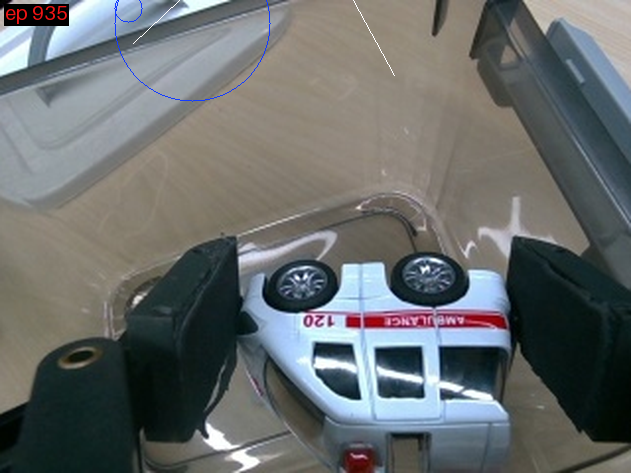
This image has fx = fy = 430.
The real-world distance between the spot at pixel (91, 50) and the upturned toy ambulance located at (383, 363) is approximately 0.140 m.
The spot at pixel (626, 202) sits 0.098 m from the camera.
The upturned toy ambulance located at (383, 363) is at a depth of 0.082 m.
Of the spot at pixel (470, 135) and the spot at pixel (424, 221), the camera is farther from the spot at pixel (424, 221).
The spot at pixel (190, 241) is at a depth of 0.261 m.
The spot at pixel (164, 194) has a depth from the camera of 0.278 m.
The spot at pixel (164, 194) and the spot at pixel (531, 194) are 0.219 m apart.
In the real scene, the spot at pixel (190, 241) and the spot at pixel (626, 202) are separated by 0.221 m, point to point.
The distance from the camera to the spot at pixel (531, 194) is 0.134 m.
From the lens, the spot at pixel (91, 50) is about 0.147 m away.
